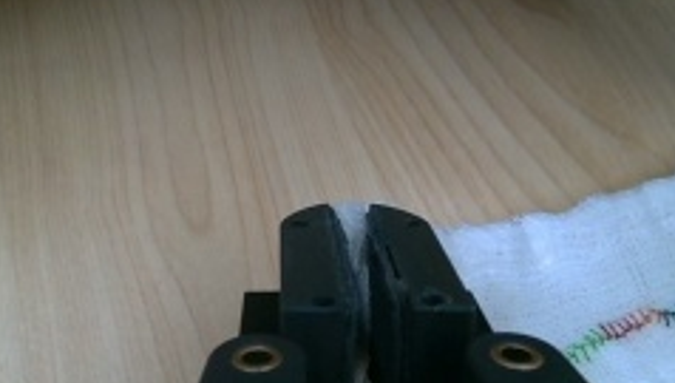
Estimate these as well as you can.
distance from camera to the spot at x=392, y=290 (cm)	8.3
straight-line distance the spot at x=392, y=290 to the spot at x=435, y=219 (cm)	7.9
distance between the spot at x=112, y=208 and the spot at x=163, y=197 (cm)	1.2
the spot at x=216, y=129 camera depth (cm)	16.3
